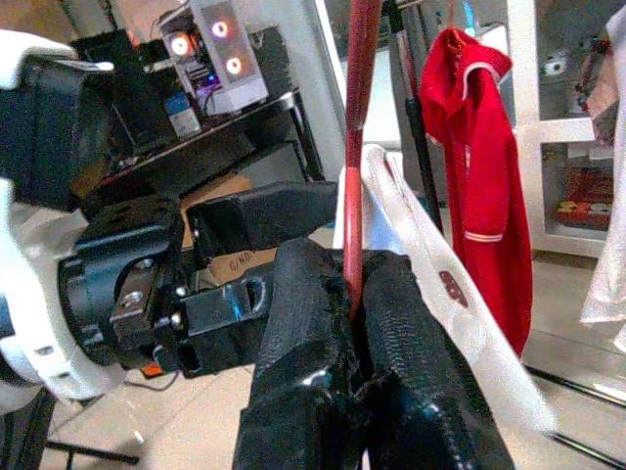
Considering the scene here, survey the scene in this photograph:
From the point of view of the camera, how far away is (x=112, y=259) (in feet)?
0.435

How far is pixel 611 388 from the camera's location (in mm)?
877

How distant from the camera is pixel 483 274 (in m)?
0.677

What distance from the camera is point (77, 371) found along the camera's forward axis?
137mm

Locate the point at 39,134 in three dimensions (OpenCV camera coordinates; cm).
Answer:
(-7.8, -2.7, 11.1)

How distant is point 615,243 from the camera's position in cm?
65.8

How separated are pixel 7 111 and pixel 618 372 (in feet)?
3.808

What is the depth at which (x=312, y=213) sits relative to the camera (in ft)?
0.576

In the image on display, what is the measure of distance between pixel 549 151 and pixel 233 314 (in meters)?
1.124

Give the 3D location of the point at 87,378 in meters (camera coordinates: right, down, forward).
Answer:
(-0.081, 0.053, 0.141)

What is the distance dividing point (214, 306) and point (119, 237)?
4.2cm

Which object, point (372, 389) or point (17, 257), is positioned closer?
point (372, 389)

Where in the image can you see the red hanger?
(357, 176)

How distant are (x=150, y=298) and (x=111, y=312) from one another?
2.0 cm

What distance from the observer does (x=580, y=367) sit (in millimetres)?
915

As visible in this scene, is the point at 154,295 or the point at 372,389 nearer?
the point at 372,389

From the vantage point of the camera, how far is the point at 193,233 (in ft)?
0.565

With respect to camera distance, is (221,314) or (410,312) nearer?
(410,312)
